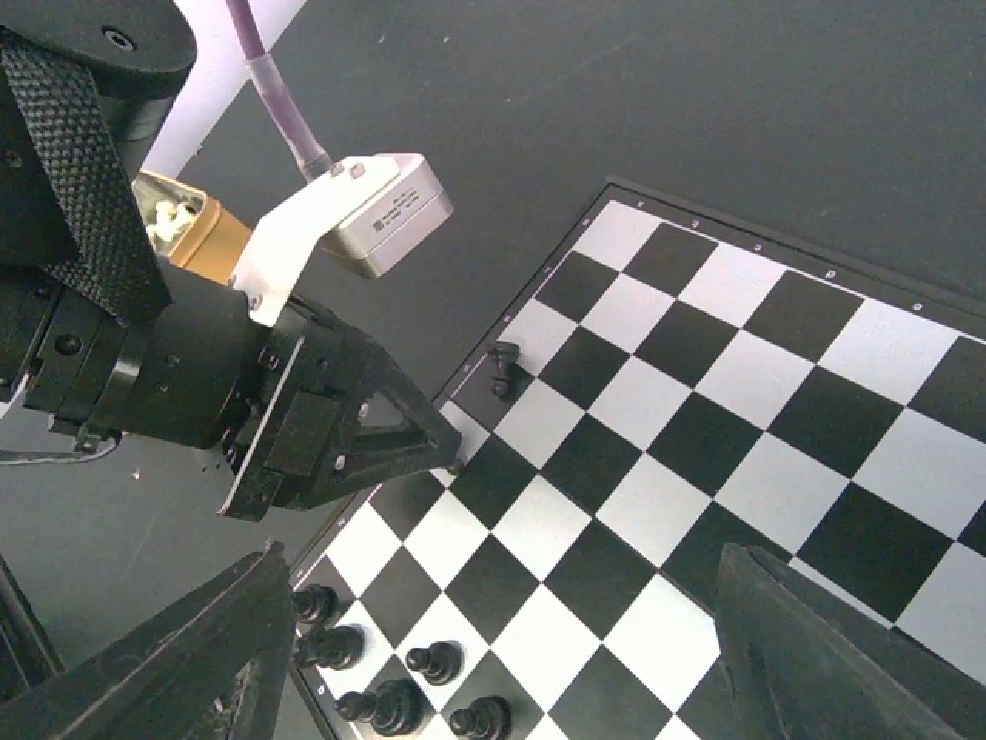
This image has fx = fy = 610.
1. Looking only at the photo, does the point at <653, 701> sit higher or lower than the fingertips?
The point at <653, 701> is lower in the photo.
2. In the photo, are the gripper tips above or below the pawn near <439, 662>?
The gripper tips appear above the pawn near <439, 662> in the photo.
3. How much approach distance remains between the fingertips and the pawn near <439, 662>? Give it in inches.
Looks like 3 in.
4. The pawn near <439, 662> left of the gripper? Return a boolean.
True
